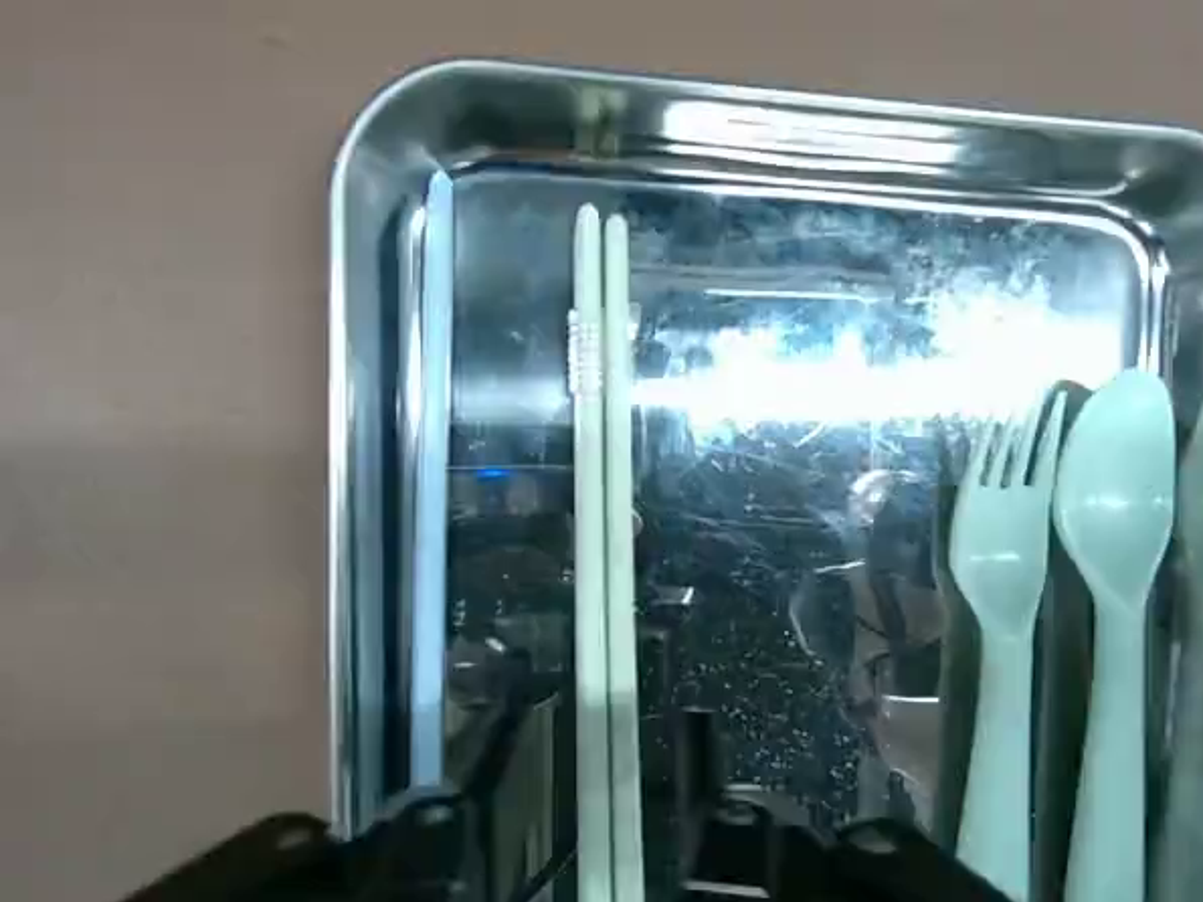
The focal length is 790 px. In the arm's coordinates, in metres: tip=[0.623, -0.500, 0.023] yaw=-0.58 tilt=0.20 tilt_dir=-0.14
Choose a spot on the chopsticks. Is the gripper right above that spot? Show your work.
Chopsticks: pixel (601, 605)
Spot straight below the gripper: (599, 720)
Error right in the image ≈ 0.001 m
Error up in the image ≈ 0.026 m
Image right, in the arm's axes = (cos(yaw), sin(yaw)) = (cos(-0.58), sin(-0.58)) = (0.836, -0.548)
Image up, in the arm's axes = (-sin(yaw), cos(yaw)) = (0.548, 0.836)
Move = error right · image right + error up · image up = 0.001 · (0.836, -0.548) + 0.026 · (0.548, 0.836) = (0.015, 0.021) m
Goal = tip + move = (0.623, -0.500) + (0.015, 0.021) = (0.638, -0.479) m
Distance to move = √(0.015² + 0.021²) = 0.026 m
Lined up (within 0.02 m)? 0.026 ≥ 0.02, so no
